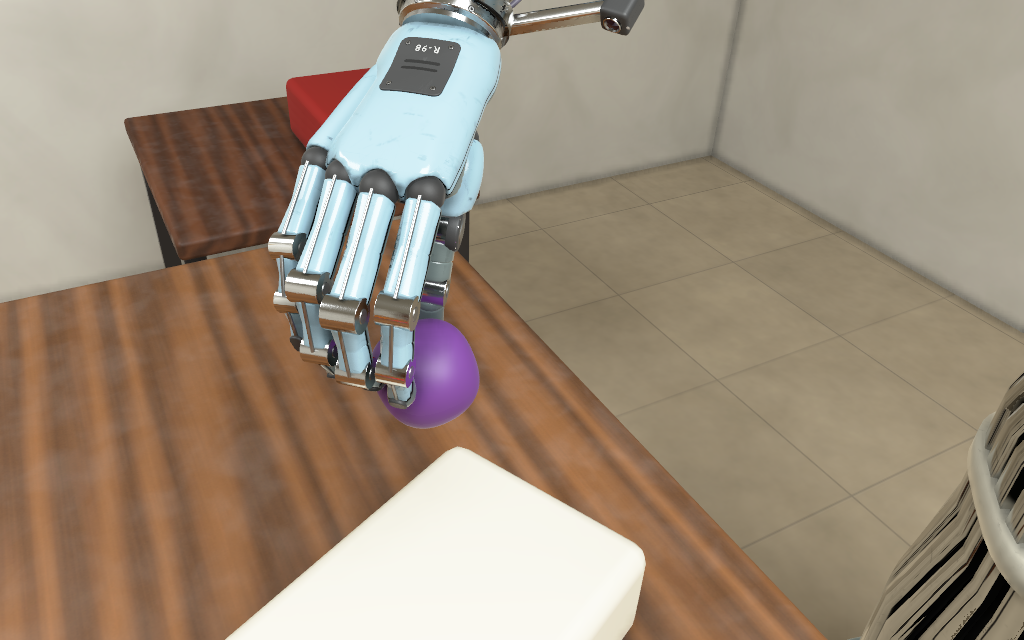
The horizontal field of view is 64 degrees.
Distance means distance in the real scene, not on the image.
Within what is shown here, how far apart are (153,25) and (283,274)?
2009 millimetres

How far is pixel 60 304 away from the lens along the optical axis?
3.052 feet

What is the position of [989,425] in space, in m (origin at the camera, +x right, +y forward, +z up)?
(0.514, 0.877, -0.114)

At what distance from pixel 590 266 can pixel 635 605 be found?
2.021 meters

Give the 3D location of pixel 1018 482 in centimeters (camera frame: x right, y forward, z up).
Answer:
(47.1, 75.8, -15.1)

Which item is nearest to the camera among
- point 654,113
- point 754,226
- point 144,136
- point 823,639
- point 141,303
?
point 823,639

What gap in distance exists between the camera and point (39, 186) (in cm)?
215.3

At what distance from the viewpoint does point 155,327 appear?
0.901 m

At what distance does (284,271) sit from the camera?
399 mm

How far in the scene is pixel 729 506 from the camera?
1759 millimetres

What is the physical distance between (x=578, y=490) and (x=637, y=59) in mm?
2449

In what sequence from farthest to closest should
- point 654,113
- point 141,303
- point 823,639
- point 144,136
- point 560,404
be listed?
1. point 654,113
2. point 144,136
3. point 141,303
4. point 560,404
5. point 823,639

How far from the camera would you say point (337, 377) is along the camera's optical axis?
0.398 meters

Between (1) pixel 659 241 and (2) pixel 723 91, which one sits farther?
(2) pixel 723 91

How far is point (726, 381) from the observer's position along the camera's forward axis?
2.114 metres

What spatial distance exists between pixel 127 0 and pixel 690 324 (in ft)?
5.579

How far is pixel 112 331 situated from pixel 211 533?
1.096ft

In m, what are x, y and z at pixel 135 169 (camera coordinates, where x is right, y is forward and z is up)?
(-1.040, 2.250, 0.416)

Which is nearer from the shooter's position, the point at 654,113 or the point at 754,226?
the point at 754,226

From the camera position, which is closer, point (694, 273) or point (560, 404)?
point (560, 404)

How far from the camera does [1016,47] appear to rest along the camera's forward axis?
217.2cm

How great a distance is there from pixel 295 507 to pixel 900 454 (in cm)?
164.7

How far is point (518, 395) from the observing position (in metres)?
0.830
